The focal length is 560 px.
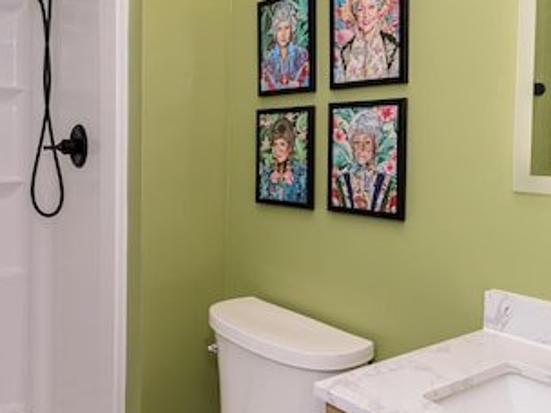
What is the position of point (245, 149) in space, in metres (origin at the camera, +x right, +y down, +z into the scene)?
(-0.10, -0.18, 1.72)

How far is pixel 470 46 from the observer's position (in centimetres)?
118

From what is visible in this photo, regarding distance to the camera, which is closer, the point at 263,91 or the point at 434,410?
the point at 434,410

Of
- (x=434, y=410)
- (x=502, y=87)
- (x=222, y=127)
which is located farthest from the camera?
(x=222, y=127)

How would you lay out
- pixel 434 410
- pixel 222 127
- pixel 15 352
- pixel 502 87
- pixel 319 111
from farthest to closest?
pixel 15 352 > pixel 222 127 > pixel 319 111 > pixel 502 87 > pixel 434 410

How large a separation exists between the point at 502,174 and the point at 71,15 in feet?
4.93

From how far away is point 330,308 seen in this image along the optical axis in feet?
4.96

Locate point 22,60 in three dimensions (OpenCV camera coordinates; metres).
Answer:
(-1.08, -0.62, 2.24)

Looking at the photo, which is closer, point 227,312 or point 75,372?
point 227,312

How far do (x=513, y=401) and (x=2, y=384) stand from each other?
6.77 ft

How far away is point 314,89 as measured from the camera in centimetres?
148

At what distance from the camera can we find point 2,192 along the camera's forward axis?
2284mm

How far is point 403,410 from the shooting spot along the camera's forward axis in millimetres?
872

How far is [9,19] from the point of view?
2193mm

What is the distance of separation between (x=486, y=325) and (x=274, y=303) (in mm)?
630

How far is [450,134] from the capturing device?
1230 millimetres

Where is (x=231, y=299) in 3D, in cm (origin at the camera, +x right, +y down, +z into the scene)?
(-14, 28, 172)

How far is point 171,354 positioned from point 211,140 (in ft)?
2.16

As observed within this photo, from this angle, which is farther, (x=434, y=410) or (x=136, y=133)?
(x=136, y=133)

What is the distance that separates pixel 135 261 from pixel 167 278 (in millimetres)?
109

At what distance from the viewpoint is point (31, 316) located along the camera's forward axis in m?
2.32

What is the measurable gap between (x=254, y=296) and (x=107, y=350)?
492 millimetres

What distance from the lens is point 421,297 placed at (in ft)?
4.31
